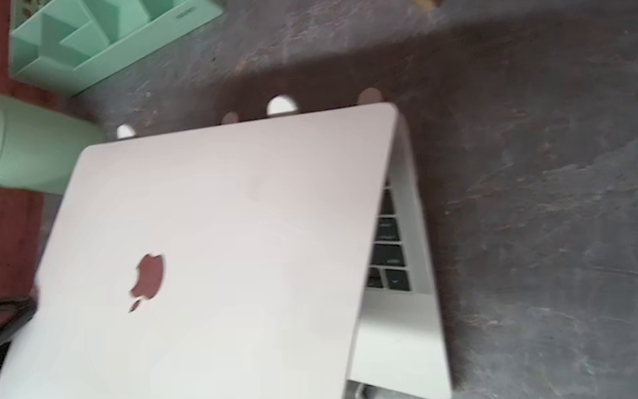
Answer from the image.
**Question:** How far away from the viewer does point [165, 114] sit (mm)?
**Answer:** 567mm

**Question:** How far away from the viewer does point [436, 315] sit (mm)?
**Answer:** 307mm

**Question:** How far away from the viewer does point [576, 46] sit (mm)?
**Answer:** 347mm

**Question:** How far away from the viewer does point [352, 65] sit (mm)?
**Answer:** 438mm

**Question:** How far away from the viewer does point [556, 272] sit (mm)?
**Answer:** 333mm

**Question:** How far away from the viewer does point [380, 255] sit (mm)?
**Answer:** 309mm

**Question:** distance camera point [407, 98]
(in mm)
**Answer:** 406mm

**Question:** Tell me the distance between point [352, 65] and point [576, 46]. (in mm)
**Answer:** 174mm

